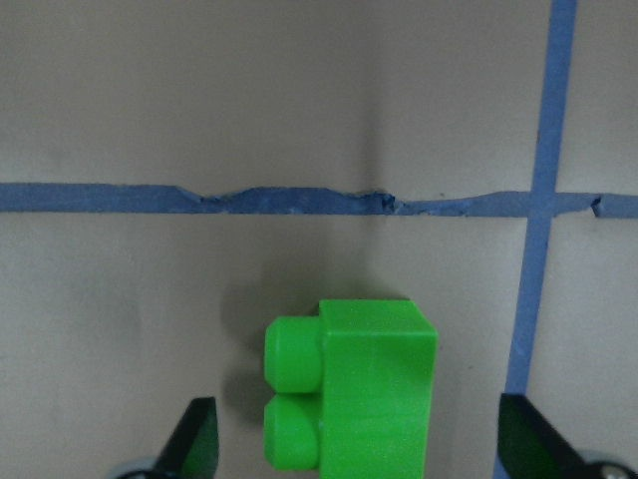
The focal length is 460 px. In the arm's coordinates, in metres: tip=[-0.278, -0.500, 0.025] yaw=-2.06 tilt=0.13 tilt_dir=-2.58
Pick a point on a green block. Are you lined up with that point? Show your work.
Green block: at (351, 368)
Where the gripper would land: (355, 406)
Gap right in the image ~ -0.002 m
Gap up in the image ~ 0.016 m
Image right, in the arm's axes = (cos(yaw), sin(yaw)) = (cos(-2.06), sin(-2.06)) = (-0.470, -0.883)
Image up, in the arm's axes = (-sin(yaw), cos(yaw)) = (0.883, -0.470)
Move = gap right * image right + gap up * image up = -0.002 * (-0.470, -0.883) + 0.016 * (0.883, -0.470) = (0.015, -0.006) m
Goal = tip + move = (-0.278, -0.500) + (0.015, -0.006) = (-0.263, -0.506) m
Distance to move = sqrt(0.015**2 + (-0.006)**2) = 0.016 m
Lined up (within 0.02 m)? 0.016 < 0.02, so yes
